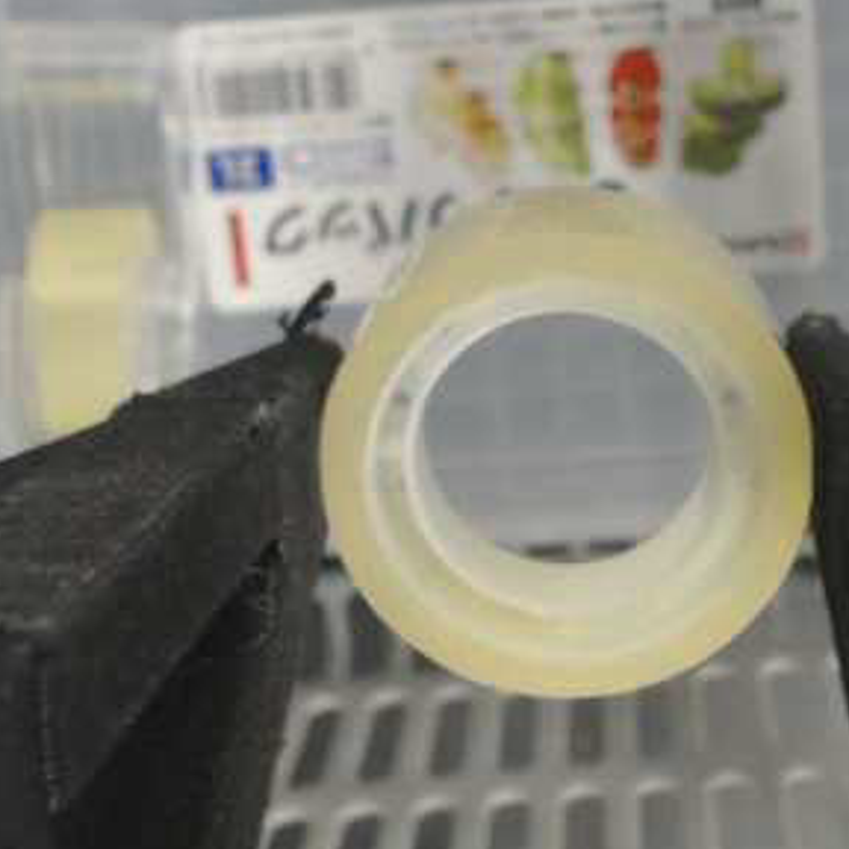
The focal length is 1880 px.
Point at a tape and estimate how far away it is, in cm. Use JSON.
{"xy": [508, 620], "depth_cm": 15.5}
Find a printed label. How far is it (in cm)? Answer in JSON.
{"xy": [337, 128], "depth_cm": 34.0}
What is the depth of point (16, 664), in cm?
9.4
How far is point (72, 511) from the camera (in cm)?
11.5
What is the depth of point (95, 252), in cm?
31.6
